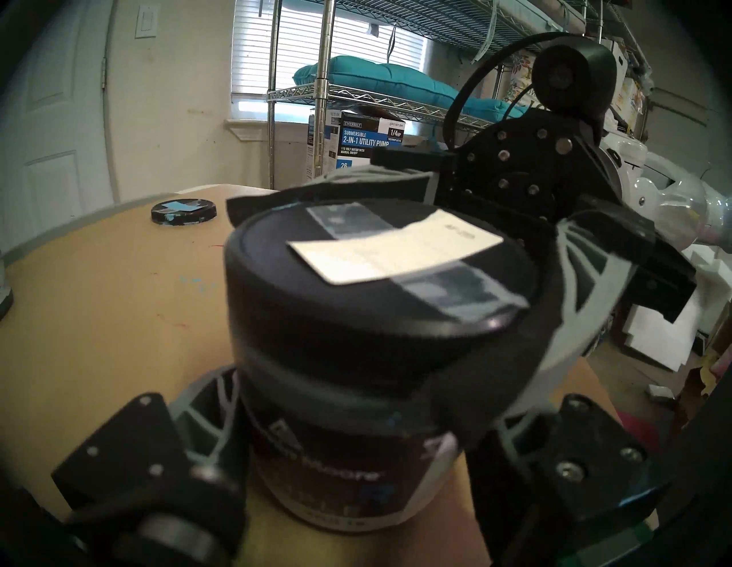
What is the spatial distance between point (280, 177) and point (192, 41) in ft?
1.789

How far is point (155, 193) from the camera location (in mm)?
862

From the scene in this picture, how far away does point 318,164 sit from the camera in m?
0.666

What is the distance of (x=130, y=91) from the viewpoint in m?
0.676

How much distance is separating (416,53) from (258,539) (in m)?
1.591

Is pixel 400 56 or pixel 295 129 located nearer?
pixel 295 129

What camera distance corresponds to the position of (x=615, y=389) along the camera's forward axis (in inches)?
45.85

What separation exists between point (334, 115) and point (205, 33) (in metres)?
0.575

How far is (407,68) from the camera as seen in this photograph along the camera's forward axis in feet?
2.379

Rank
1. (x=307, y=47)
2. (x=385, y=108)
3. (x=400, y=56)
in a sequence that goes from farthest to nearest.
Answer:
(x=400, y=56) → (x=307, y=47) → (x=385, y=108)

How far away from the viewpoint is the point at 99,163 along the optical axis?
2.428ft

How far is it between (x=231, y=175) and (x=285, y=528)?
1115 mm

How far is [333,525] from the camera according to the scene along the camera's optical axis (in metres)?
0.071

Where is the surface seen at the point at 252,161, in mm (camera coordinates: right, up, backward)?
(-416, 449, -989)

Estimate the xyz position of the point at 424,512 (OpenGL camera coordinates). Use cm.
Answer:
(2.0, -7.7, -8.2)

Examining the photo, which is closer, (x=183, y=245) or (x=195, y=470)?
(x=195, y=470)

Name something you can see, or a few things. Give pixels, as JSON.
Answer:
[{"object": "paint jar", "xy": [336, 486]}]

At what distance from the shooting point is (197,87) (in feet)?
2.559
